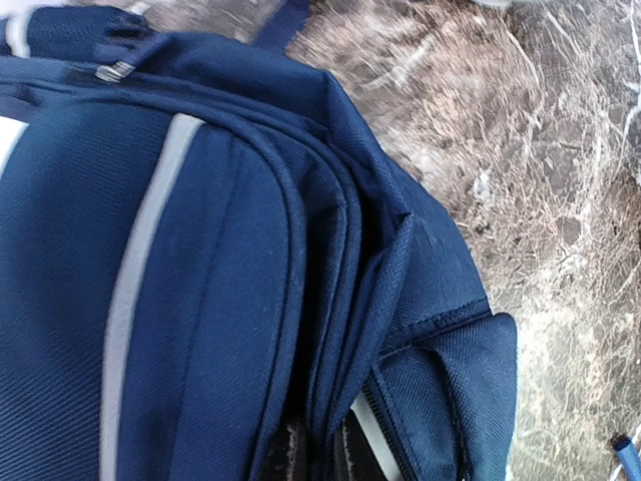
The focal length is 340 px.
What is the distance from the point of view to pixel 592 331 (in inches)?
5.31

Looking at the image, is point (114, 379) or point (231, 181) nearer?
point (114, 379)

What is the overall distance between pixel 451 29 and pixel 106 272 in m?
0.219

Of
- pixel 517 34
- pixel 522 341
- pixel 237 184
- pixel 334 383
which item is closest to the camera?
pixel 334 383

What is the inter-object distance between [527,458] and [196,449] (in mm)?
159

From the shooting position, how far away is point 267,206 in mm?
109

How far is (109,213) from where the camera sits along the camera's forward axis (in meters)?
0.103

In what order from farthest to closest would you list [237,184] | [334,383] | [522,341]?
[522,341] > [237,184] > [334,383]

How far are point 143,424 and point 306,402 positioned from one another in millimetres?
51

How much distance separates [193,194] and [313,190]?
0.041 metres

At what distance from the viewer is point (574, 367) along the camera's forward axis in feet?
0.437

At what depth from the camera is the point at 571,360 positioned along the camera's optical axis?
13.4cm

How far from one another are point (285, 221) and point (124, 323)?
0.060m

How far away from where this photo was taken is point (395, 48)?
0.172m

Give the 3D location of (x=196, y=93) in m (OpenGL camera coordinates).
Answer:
(-0.050, 0.064, -0.133)

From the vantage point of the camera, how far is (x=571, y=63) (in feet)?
0.524

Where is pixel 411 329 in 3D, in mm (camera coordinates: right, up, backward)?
(29, -26, -96)

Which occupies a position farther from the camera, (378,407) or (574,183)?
(574,183)

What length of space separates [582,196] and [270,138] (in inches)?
6.52

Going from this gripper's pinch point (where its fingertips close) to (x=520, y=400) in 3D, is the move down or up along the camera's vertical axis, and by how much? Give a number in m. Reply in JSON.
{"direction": "down", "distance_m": 0.023}

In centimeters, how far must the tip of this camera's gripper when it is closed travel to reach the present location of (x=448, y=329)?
4.9

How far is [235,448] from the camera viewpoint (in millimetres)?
81

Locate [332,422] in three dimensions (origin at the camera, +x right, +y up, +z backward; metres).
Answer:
(0.005, -0.043, -0.074)

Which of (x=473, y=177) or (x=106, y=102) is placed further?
(x=473, y=177)

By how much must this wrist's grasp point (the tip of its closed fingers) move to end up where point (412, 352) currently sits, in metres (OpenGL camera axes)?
(0.027, 0.021, -0.003)

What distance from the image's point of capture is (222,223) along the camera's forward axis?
10.6cm

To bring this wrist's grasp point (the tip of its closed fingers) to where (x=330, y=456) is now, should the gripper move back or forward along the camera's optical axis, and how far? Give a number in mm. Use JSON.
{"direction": "back", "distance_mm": 25}
